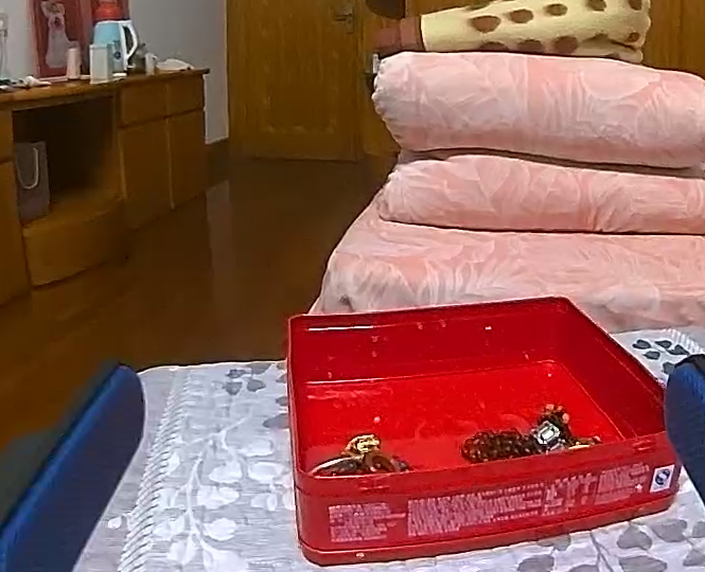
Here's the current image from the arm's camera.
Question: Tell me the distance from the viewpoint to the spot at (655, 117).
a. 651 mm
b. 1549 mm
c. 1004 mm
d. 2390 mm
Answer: c. 1004 mm

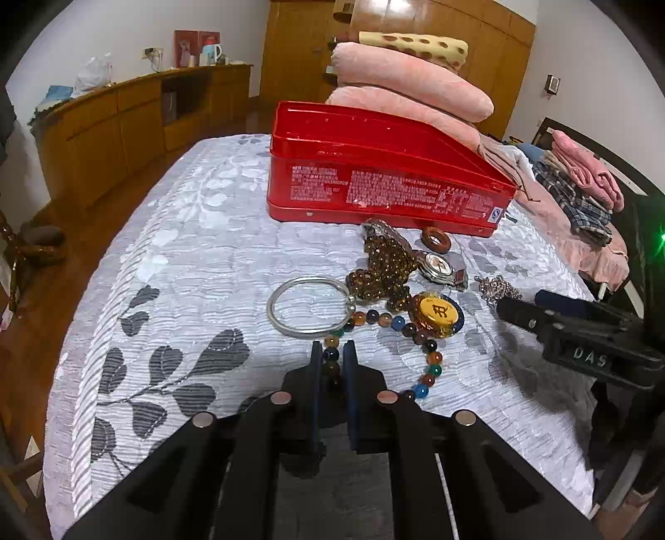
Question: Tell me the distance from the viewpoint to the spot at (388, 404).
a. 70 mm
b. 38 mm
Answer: a. 70 mm

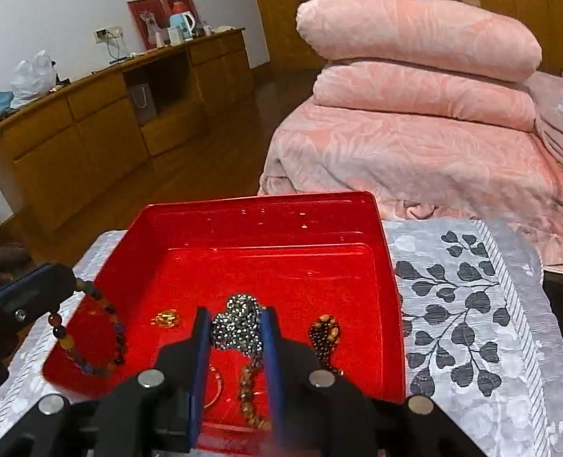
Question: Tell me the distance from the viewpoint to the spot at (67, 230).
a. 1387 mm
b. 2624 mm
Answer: a. 1387 mm

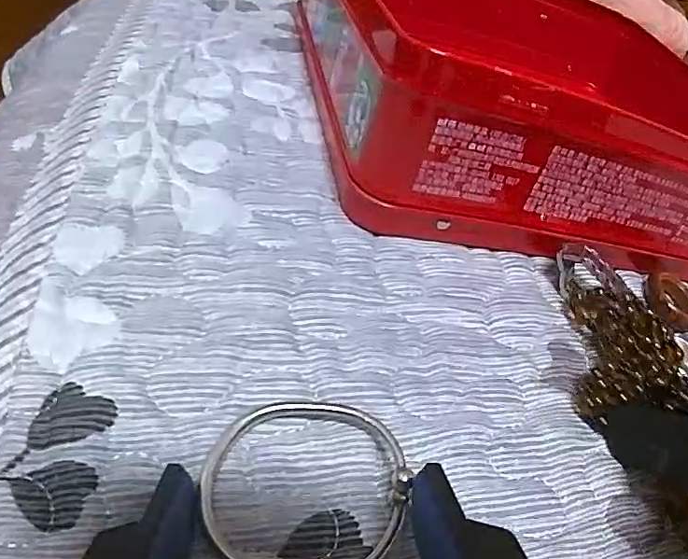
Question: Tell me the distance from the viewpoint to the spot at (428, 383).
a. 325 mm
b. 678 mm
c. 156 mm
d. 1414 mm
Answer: c. 156 mm

